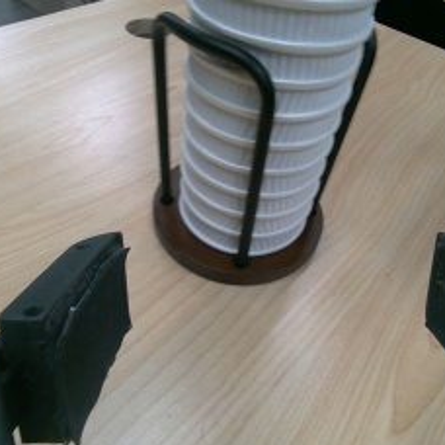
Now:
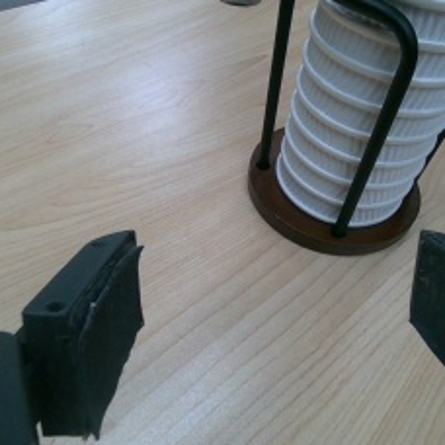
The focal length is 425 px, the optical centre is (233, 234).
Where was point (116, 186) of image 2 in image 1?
[14, 233]
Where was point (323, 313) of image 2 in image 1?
[228, 346]
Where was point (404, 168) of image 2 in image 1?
[296, 196]
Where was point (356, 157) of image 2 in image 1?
[243, 190]
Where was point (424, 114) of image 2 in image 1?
[301, 145]
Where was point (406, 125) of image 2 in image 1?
[286, 158]
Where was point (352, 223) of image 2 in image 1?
[253, 252]
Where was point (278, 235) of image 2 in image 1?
[184, 270]
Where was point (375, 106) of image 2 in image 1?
[251, 142]
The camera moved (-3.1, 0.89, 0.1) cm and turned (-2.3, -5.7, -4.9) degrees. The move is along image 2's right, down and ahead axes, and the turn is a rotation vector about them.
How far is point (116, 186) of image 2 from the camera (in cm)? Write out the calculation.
Same point in image 1: (14, 233)
Lens distortion: small
Without the rotation = (14, 233) rotated by (2.3, 5.7, 4.9) degrees = (66, 200)
Parallax in x = 66 − 116 = -50 px
Pixels from centre = 66 − 233 = -167 px
Depth = (focal length × move right − pixels from centre × move ahead) ÷ parallax = (425 × (-3.1) − (-167) × 0.1) ÷ (-50) = (-1317.5 − (-16.7)) ÷ (-50) = -1300.8 ÷ (-50) = 26.0 cm
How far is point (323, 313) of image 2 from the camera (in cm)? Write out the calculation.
Same point in image 1: (228, 346)
Lens distortion: small
Without the rotation = (228, 346) rotated by (2.3, 5.7, 4.9) degrees = (261, 329)
Parallax in x = 261 − 323 = -62 px
Pixels from centre = 261 − 233 = 28 px
Depth = (focal length × move right − pixels from centre × move ahead) ÷ parallax = (425 × (-3.1) − 28 × 0.1) ÷ (-62) = (-1317.5 − 2.8) ÷ (-62) = -1320.3 ÷ (-62) = 21.3 cm
